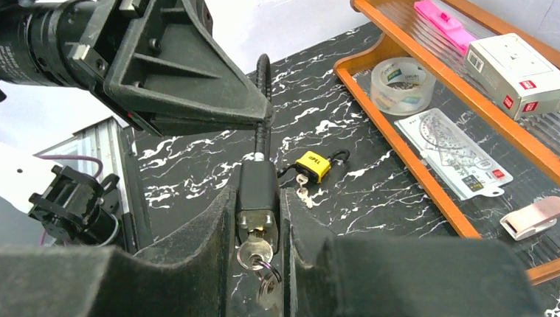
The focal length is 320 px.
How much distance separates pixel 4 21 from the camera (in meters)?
0.197

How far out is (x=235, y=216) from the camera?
128 millimetres

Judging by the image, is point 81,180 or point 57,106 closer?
point 81,180

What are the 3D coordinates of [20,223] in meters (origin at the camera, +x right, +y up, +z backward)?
(-0.487, -0.121, -0.588)

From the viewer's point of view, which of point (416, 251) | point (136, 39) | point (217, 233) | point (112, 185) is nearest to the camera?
point (416, 251)

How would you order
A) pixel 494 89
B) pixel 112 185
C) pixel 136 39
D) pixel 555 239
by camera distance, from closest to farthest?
pixel 136 39, pixel 494 89, pixel 555 239, pixel 112 185

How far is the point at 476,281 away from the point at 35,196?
508mm

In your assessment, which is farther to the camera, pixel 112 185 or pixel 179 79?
pixel 112 185

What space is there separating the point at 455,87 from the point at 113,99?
0.381 m

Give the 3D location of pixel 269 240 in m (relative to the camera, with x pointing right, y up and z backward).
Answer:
(-0.004, -0.034, -0.135)

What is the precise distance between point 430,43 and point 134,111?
0.439 metres

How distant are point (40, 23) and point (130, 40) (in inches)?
2.71

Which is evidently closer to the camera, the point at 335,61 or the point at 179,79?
the point at 179,79

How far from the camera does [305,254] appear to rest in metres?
0.069

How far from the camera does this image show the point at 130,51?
0.170 m

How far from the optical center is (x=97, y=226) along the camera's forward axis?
19.05 inches

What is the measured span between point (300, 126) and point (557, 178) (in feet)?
1.302

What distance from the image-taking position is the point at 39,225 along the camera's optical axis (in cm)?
57.6

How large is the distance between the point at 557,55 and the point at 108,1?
0.493 meters

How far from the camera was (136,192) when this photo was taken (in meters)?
0.590

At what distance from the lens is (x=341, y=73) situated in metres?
0.663

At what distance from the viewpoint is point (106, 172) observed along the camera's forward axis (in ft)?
2.089

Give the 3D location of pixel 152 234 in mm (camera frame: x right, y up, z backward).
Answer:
(-211, -126, -524)
